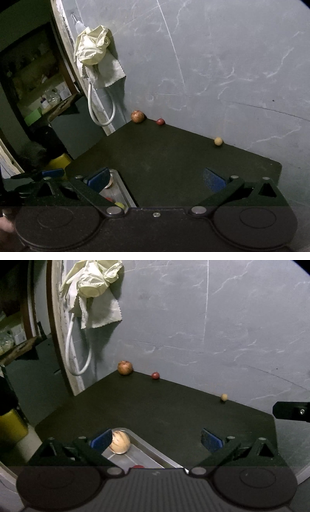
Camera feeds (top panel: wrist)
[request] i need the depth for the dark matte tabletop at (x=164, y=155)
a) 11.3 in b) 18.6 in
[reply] b)
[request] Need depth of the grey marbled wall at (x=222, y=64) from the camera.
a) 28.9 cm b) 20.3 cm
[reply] a)
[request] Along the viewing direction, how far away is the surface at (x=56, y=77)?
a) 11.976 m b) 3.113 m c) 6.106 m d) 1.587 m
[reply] d)
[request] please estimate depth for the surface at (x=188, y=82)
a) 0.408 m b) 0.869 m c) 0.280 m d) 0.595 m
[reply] a)
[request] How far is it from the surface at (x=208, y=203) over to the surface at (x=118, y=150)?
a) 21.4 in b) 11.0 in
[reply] a)
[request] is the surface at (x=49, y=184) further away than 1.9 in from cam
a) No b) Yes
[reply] b)
